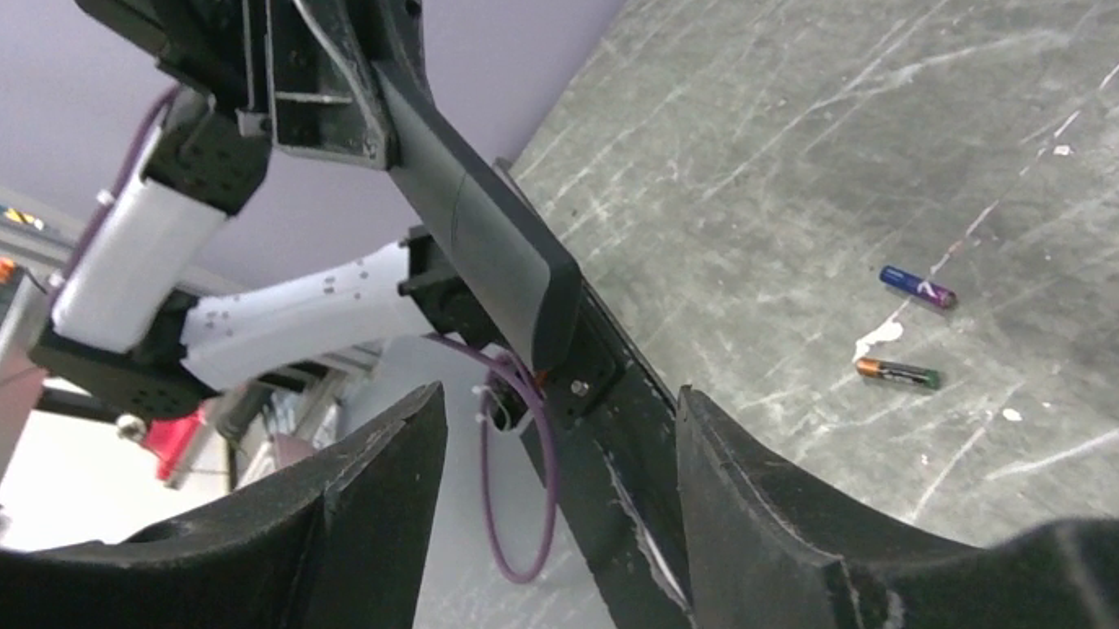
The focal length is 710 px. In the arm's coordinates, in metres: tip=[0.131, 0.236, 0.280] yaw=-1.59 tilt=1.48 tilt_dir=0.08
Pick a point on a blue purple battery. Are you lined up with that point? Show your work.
Blue purple battery: at (896, 279)
Going straight down, the gripper lands at: (1032, 581)
Gap right in the image ≈ -0.018 m
Gap up in the image ≈ 0.164 m
Image right, in the arm's axes = (cos(yaw), sin(yaw)) = (cos(-1.59), sin(-1.59)) = (-0.019, -1.000)
Image up, in the arm's axes = (-sin(yaw), cos(yaw)) = (1.000, -0.019)
Move = gap right · image right + gap up · image up = -0.018 · (-0.019, -1.000) + 0.164 · (1.000, -0.019) = (0.164, 0.015) m
Goal = tip + move = (0.131, 0.236) + (0.164, 0.015) = (0.295, 0.251) m
Distance to move = √(0.164² + 0.015²) = 0.165 m
Lined up (within 0.02 m)? 0.165 ≥ 0.02, so no
